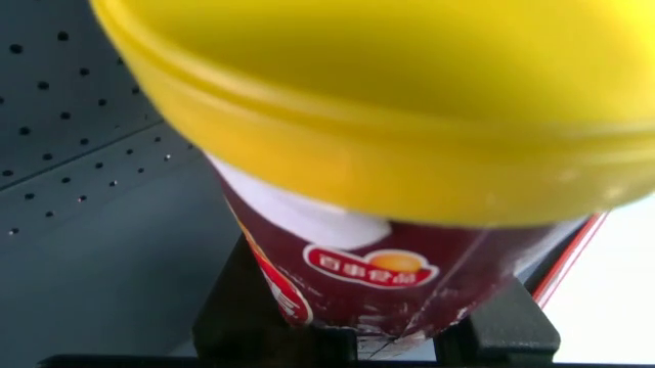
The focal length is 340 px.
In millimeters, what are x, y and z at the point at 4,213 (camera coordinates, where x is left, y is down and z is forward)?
(226, 17, 231)

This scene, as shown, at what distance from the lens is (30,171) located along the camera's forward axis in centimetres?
22.8

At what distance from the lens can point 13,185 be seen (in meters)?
0.23

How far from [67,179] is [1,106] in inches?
2.66

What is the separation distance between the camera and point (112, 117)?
24.4 centimetres

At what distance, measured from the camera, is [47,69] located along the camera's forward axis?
0.659 feet

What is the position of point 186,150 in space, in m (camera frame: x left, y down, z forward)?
(0.127, -0.034, 0.301)

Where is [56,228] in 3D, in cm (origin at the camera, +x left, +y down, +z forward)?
(20.9, 3.1, 25.5)

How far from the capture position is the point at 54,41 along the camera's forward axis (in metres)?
0.20

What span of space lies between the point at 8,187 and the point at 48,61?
0.307 feet

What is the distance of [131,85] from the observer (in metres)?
0.24

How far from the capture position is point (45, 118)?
216mm

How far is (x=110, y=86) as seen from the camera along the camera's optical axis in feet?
0.76

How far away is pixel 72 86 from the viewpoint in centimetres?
21.5
